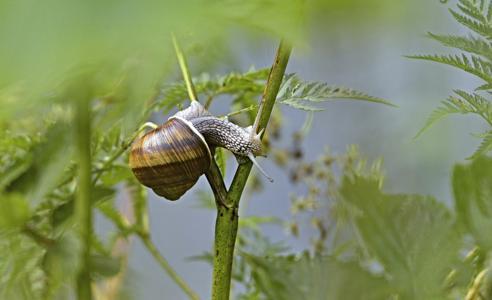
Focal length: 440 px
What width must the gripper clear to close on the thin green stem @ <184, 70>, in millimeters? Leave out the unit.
4
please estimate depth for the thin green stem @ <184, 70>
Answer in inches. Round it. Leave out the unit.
8
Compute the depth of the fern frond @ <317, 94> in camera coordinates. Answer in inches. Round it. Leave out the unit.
8
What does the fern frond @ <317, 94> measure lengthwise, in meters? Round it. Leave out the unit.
0.06
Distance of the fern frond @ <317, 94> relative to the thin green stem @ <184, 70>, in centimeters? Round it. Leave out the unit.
6
